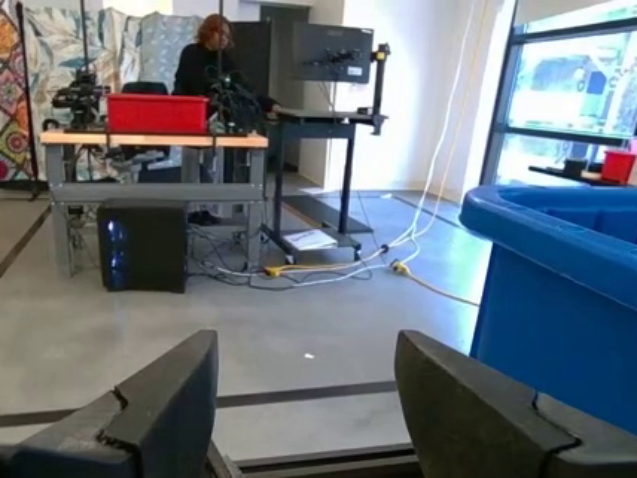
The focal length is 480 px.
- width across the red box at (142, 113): 0.20 m
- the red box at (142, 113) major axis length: 0.53 m
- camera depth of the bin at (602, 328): 0.17 m
